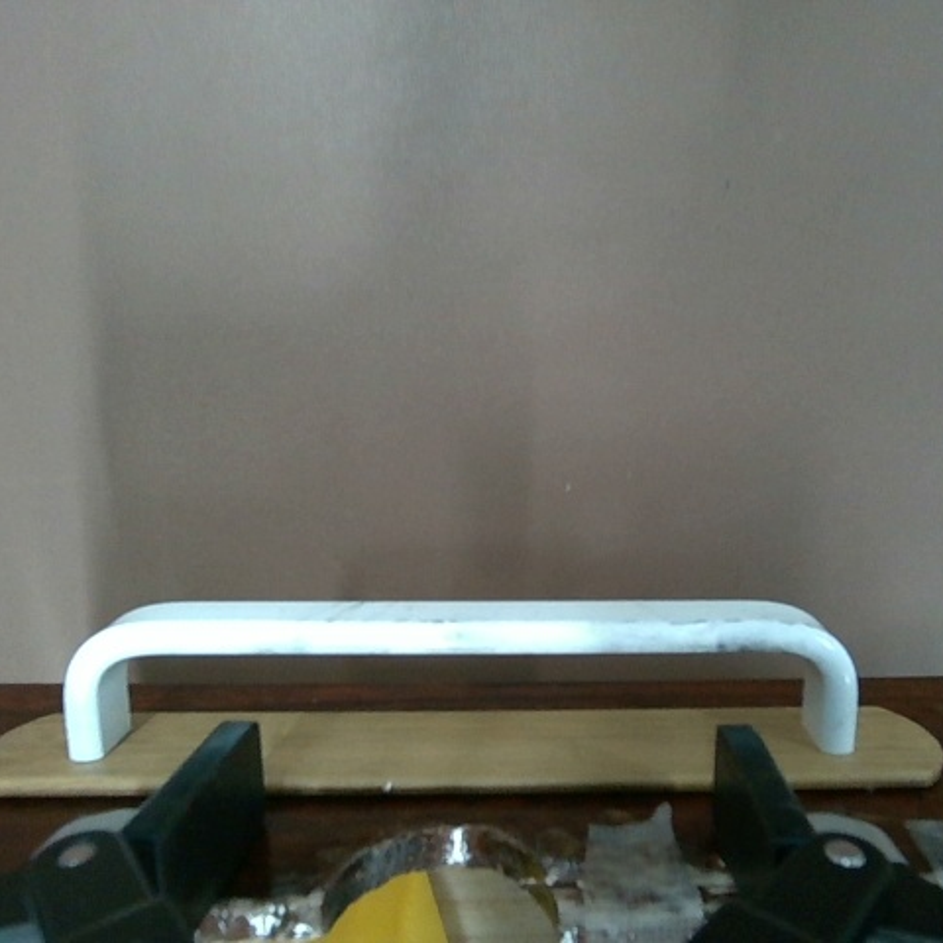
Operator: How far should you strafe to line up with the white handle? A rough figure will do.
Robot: Right: 2 inches.
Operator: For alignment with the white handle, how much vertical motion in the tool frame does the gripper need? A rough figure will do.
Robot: Up: 1 inch.
